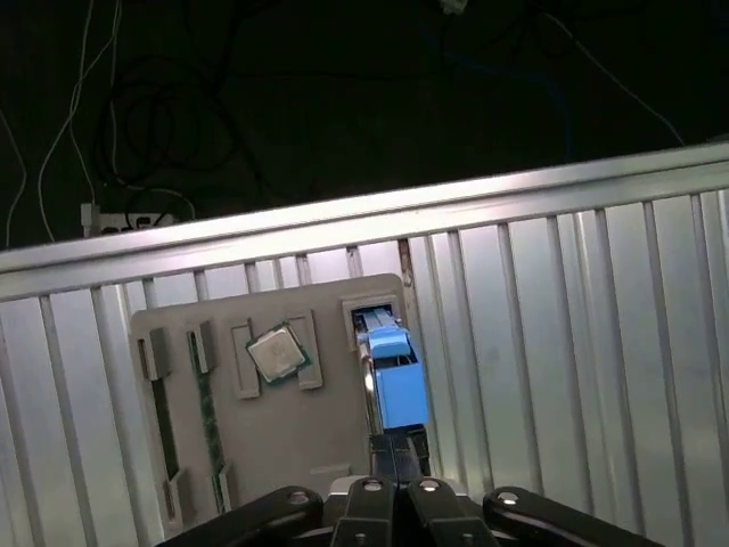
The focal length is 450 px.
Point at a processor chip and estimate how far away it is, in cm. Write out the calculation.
Pixel: (277, 352)
Edge pixels: (256, 366), (297, 341)
Size in the image = sqrt((297 - 256)^2 + (366 - 341)^2) = 48 px
Real size: about 3.5 cm
Depth = focal length * real size / size in the image = 450 * 3.5 / 48 = 32.8 cm
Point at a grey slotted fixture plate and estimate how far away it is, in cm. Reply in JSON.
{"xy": [294, 430], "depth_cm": 34.4}
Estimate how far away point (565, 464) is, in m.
0.36
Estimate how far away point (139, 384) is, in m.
0.35
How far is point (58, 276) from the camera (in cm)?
34.2
